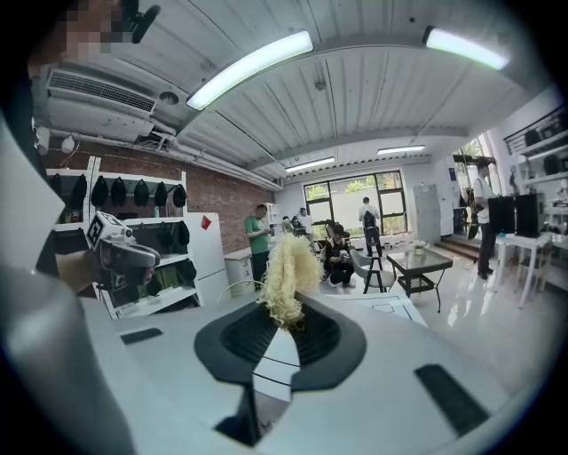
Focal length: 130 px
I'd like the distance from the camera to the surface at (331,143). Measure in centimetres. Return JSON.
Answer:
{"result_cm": 245.1}
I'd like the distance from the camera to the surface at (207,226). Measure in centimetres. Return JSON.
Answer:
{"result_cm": 168.4}
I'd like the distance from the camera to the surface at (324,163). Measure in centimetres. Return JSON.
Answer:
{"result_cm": 386.8}
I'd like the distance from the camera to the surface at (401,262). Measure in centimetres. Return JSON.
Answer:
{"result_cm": 116.4}
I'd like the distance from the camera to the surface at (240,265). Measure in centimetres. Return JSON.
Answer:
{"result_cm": 230.6}
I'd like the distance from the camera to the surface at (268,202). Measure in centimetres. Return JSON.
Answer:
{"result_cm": 455.6}
